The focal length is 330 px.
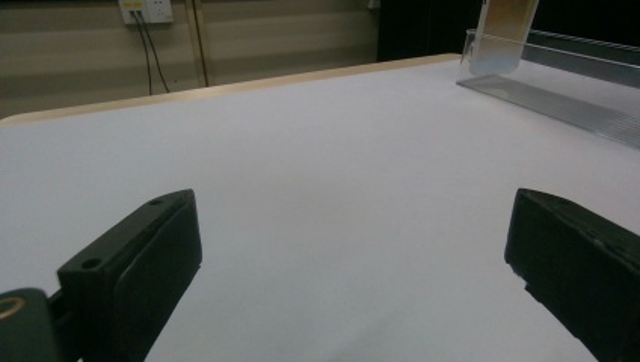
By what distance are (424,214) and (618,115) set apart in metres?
0.267

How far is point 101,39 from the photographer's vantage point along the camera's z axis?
3.888 ft

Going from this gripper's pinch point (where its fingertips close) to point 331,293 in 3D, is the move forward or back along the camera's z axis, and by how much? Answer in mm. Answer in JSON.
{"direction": "forward", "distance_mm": 68}

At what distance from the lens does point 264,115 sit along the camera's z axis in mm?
370

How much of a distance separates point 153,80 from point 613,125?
146.0 cm

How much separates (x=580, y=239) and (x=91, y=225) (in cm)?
25.7

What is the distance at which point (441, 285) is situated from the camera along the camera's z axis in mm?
187

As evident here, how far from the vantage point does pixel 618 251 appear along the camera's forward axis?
0.211 ft

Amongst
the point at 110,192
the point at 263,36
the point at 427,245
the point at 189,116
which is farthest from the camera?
the point at 263,36

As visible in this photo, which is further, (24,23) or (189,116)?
(24,23)

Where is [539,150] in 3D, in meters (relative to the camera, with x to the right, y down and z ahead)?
(0.217, -0.031, 0.322)

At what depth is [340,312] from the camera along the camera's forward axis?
172 mm

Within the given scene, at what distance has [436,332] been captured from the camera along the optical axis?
6.47 inches

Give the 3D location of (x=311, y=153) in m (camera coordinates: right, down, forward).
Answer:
(-0.008, -0.026, 0.305)

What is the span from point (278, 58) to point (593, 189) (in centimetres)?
155.5

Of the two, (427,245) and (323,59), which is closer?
(427,245)

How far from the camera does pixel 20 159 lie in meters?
0.279

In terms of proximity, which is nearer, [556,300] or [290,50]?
[556,300]

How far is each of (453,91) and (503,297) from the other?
344mm

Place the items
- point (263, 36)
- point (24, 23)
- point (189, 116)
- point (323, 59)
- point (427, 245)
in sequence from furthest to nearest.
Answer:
point (323, 59) → point (263, 36) → point (24, 23) → point (189, 116) → point (427, 245)

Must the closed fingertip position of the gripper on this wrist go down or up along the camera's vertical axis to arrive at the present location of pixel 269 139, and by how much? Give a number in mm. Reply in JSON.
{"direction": "up", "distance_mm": 49}

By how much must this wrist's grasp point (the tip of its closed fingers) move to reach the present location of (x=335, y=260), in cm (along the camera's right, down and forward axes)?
(0.0, 4.1, 8.7)

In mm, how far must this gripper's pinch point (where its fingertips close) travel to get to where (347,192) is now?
144

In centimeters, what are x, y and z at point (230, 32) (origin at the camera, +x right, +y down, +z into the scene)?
(-40.0, -65.8, 144.1)

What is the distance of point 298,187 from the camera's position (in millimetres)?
260

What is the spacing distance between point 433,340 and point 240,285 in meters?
0.105

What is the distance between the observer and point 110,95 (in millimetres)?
1283
